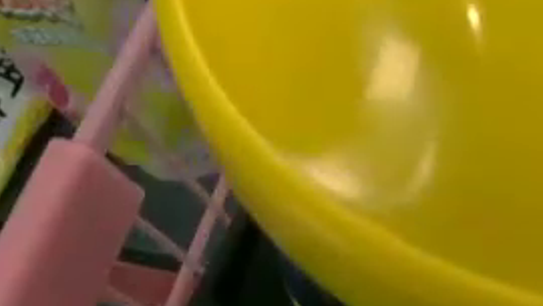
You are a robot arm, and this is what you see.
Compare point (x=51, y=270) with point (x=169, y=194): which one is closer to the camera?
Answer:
point (x=51, y=270)
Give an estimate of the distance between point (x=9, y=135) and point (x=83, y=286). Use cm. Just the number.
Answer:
31.6
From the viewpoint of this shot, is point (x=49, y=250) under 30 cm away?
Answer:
yes
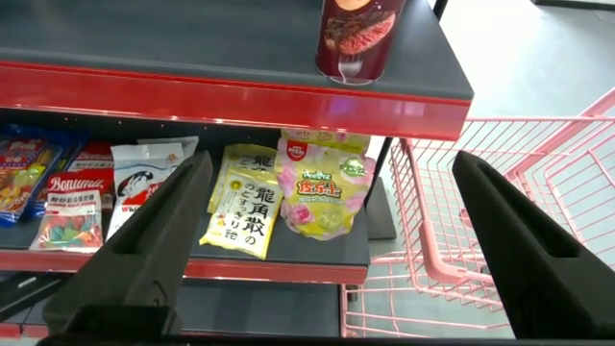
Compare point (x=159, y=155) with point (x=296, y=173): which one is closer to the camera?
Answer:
point (x=296, y=173)
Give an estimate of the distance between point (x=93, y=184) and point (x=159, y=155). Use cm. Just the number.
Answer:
13.2
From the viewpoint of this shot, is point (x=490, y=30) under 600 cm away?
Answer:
yes
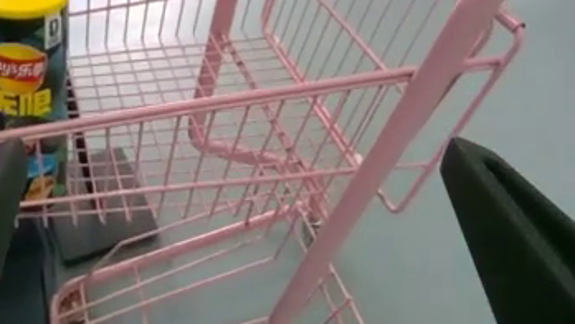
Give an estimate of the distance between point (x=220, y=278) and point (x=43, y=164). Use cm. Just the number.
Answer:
71.3
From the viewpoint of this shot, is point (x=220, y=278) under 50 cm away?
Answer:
no
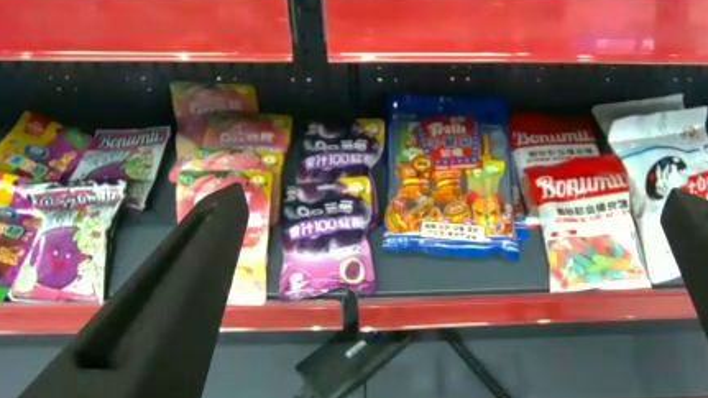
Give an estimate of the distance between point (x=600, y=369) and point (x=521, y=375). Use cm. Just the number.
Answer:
15.3
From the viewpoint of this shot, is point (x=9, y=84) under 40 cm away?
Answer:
no
